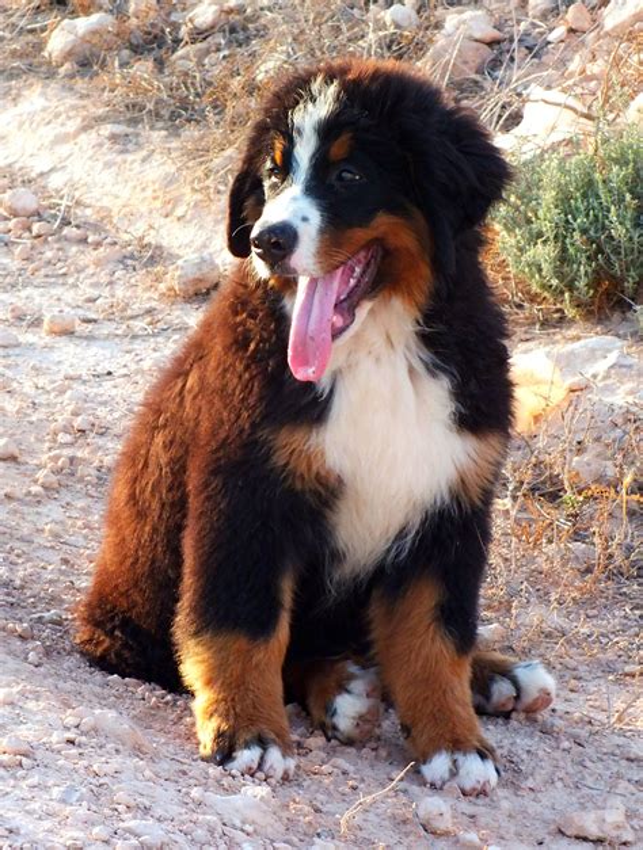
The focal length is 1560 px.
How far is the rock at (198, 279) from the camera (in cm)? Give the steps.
Edges: (168, 277), (221, 277)
Real size ≈ 30.4 cm
Size in the image = 221 - 168 = 53 px
Depth = focal length · real size / size in the image = 1560 · 30.4 / 53 = 894.8 cm
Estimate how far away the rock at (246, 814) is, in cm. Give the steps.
Edges: (202, 802), (279, 821)
Real size ≈ 20.8 cm
Size in the image = √((279 - 202)² + (821 - 802)²) = 79 px
Depth = focal length · real size / size in the image = 1560 · 20.8 / 79 = 410.7 cm
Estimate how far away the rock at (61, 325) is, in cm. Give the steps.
Edges: (42, 326), (76, 325)
Real size ≈ 18.9 cm
Size in the image = √((76 - 42)² + (326 - 325)²) = 34 px
Depth = focal length · real size / size in the image = 1560 · 18.9 / 34 = 867.2 cm
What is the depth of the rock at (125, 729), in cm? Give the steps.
Edges: (93, 715), (152, 748)
Real size ≈ 19.1 cm
Size in the image = √((152 - 93)² + (748 - 715)²) = 68 px
Depth = focal length · real size / size in the image = 1560 · 19.1 / 68 = 438.2 cm
